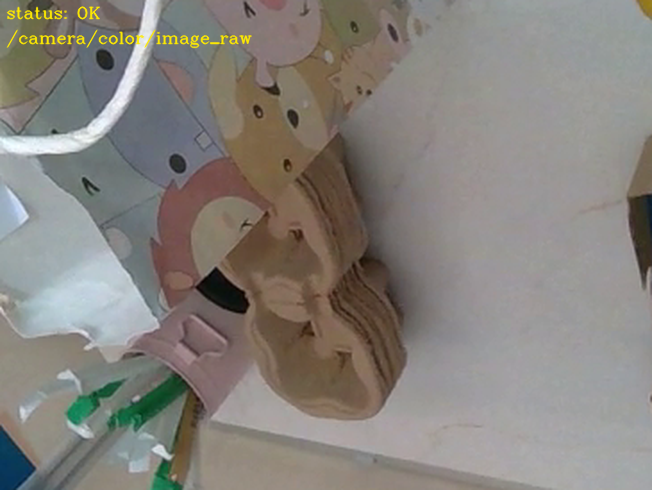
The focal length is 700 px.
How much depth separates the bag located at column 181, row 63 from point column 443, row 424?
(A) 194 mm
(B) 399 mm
B
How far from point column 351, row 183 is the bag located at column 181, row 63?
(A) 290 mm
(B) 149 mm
A
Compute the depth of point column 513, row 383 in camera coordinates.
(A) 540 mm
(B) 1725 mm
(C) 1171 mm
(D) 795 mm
A
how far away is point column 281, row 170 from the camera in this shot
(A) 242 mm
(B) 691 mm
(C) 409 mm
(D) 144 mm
A
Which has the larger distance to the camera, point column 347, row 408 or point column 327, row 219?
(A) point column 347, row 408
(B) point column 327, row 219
A
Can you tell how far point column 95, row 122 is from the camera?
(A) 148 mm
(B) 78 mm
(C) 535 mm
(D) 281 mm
A
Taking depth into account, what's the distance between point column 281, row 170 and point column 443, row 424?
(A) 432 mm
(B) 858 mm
A
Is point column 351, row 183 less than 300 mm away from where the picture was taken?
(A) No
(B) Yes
A
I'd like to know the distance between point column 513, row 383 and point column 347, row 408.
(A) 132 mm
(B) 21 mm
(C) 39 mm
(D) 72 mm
A
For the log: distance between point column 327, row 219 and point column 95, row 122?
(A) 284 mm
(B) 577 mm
A
